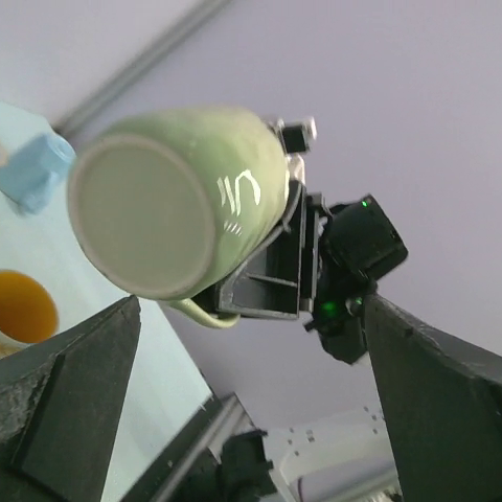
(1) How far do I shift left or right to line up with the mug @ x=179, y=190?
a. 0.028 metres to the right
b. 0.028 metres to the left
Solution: b. 0.028 metres to the left
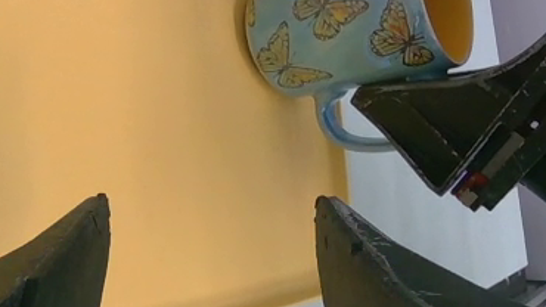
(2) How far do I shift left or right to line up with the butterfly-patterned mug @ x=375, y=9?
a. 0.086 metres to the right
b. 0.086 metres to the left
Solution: a. 0.086 metres to the right
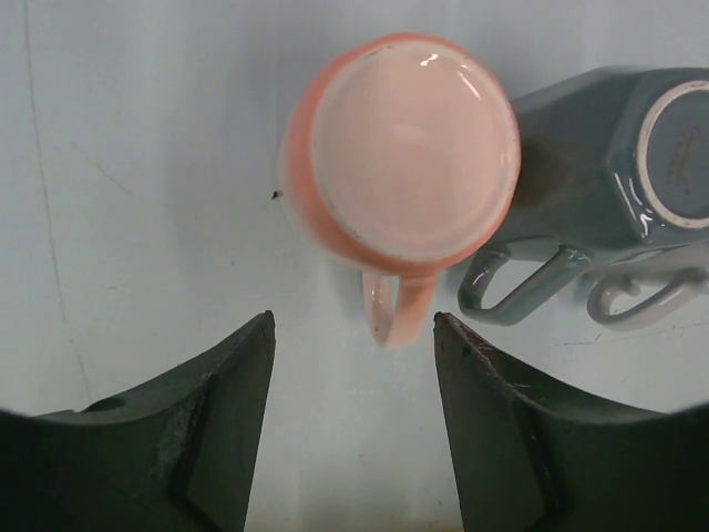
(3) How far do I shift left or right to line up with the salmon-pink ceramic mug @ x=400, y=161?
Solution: 0.016 metres to the right
